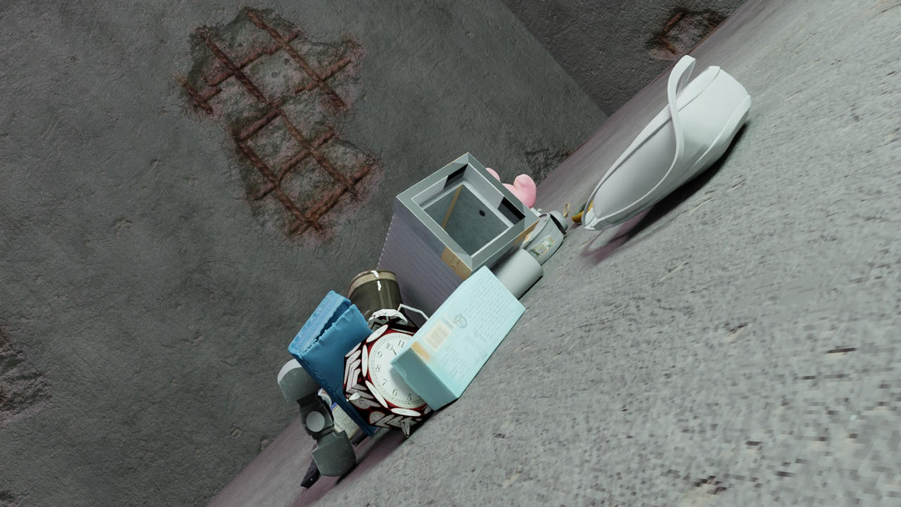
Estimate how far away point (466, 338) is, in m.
0.711
